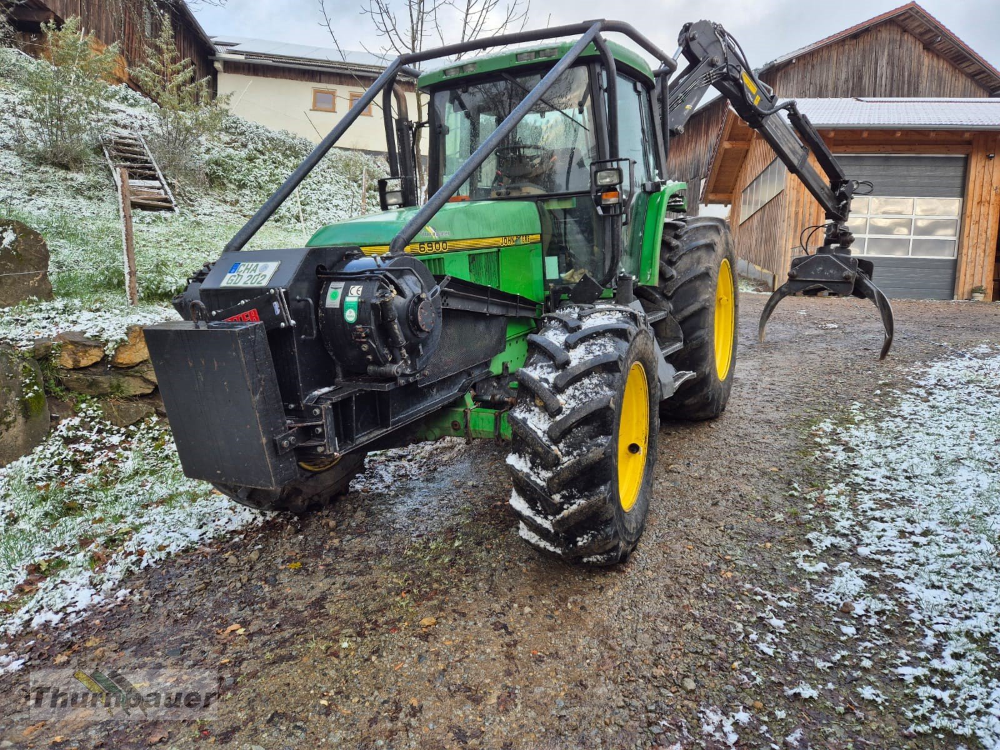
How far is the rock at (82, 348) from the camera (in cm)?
499.6
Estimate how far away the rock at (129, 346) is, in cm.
514.8
